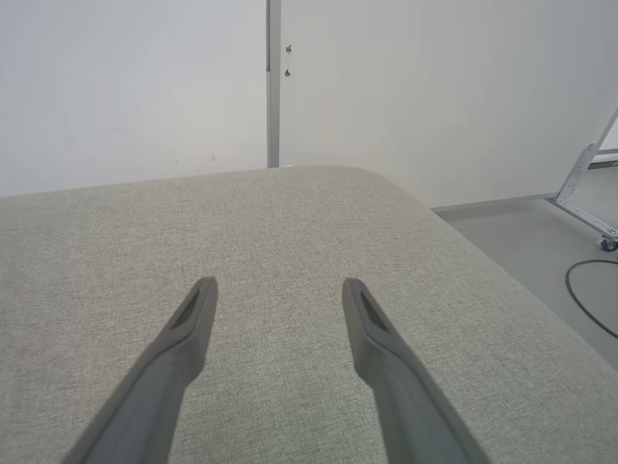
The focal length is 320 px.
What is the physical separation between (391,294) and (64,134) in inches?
21.03

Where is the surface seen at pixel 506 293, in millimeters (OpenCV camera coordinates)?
(156, 49, 263)

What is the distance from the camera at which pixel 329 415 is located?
0.158 meters

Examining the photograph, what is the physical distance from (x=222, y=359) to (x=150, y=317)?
57mm

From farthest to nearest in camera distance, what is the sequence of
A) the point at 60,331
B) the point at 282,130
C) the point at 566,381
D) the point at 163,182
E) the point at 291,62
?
the point at 282,130 → the point at 291,62 → the point at 163,182 → the point at 566,381 → the point at 60,331

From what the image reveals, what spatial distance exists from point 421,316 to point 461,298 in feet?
0.150

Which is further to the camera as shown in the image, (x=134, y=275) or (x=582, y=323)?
(x=582, y=323)

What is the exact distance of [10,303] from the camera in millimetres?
185

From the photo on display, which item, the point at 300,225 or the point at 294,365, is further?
the point at 300,225

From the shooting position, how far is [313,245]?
27.5 cm

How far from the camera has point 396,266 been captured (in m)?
0.269

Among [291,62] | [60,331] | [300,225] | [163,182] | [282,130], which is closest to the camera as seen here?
[60,331]

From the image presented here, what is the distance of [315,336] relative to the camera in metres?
0.195

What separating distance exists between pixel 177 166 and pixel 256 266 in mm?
397

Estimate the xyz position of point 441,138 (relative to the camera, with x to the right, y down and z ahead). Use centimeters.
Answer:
(31.3, -22.1, 80.2)

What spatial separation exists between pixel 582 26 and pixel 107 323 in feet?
3.505

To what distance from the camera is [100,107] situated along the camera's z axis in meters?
0.467

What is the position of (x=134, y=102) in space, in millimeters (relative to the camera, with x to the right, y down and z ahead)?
(-269, -202, 481)

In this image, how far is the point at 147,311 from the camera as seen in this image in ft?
0.636

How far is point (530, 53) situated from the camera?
0.757 m

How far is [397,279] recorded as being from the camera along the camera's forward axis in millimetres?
255

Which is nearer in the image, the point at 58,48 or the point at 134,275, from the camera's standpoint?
the point at 134,275

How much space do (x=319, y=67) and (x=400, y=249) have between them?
0.461 metres
